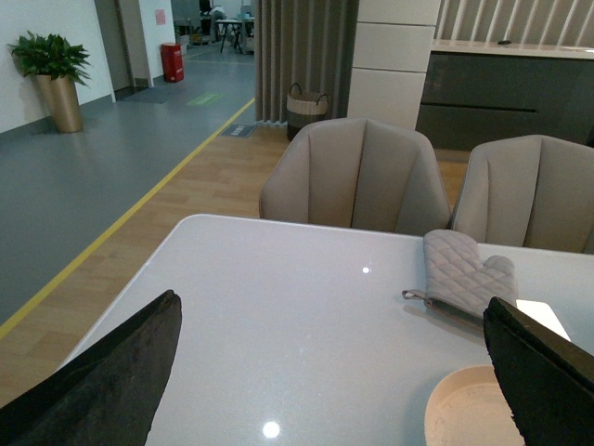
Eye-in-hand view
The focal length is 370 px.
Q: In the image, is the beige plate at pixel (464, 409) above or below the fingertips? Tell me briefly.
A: In the image, the beige plate at pixel (464, 409) is below the fingertips.
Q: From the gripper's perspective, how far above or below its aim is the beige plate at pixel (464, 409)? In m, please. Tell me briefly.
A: Approximately 0.345 metres down.
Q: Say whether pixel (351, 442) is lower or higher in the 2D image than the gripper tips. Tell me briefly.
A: In the 2D image, pixel (351, 442) appears lower than the gripper tips.
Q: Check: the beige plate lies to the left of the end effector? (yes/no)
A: no
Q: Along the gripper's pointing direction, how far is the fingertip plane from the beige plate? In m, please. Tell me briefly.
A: Close to 0.199 metres.
